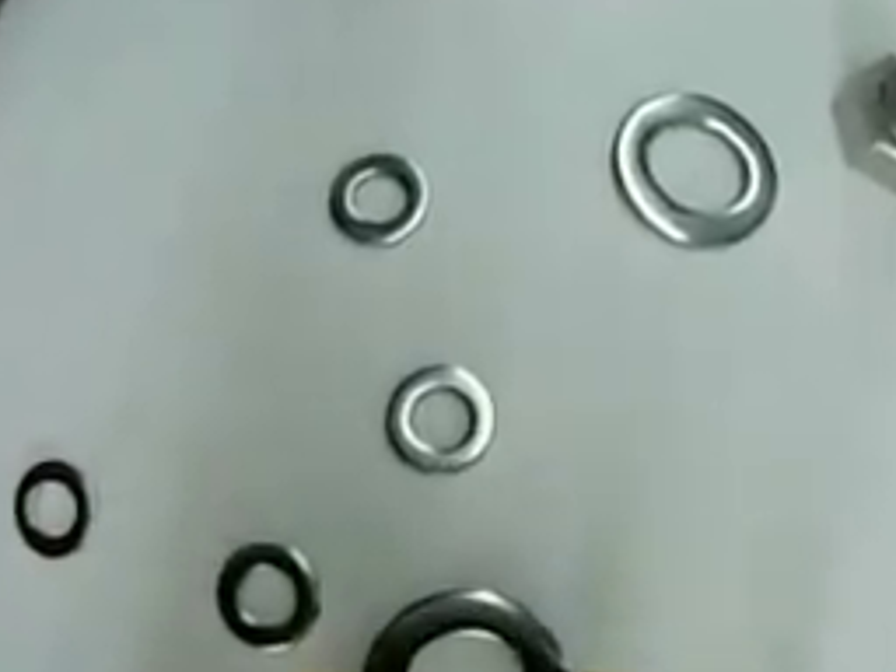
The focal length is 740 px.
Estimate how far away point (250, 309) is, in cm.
14.0
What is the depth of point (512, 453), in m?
0.133
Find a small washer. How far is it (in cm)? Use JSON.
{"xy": [442, 460], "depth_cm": 13.3}
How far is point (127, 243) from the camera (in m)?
0.144
